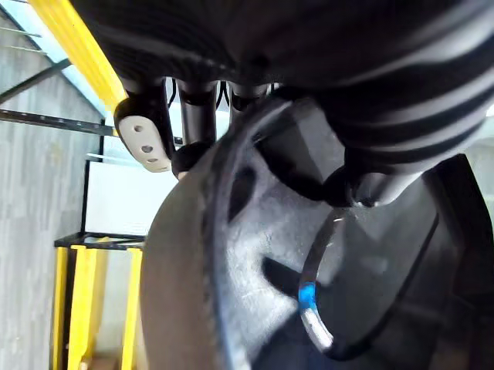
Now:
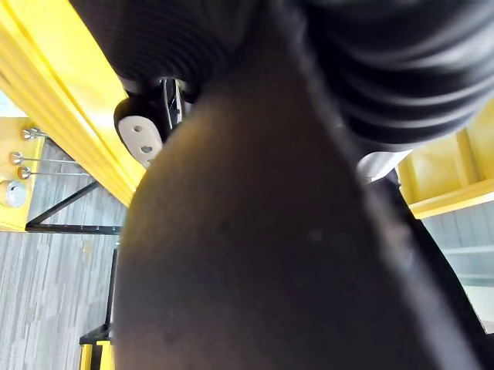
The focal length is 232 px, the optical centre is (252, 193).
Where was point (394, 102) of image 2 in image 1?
moved
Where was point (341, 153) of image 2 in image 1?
moved
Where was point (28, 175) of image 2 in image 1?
out of view
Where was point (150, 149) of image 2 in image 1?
on the gripper
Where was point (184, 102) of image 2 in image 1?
on the gripper
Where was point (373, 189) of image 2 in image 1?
on the gripper
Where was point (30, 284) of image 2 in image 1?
out of view
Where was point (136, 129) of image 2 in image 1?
on the gripper
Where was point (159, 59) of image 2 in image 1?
on the gripper
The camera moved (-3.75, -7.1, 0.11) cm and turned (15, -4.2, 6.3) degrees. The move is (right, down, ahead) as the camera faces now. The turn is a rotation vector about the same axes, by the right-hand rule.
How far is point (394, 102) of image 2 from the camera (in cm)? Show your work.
In image 1: it moved, so can't triangulate
Depth ≈ 5.1 cm
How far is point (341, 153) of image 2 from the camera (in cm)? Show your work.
In image 1: it moved, so can't triangulate
Depth ≈ 5.2 cm
